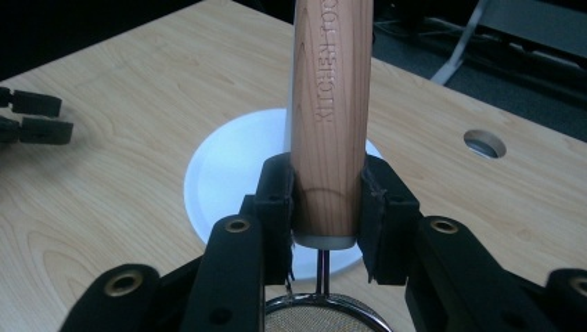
The distance between the lens and point (132,104) is 384 millimeters.
Measured from the camera, point (409,24) is 1777 millimeters away.
The direct distance between point (331,107) and point (230,15) works out to 544 millimeters.
Point (471,74) and point (132,104) are 1666 millimeters apart.
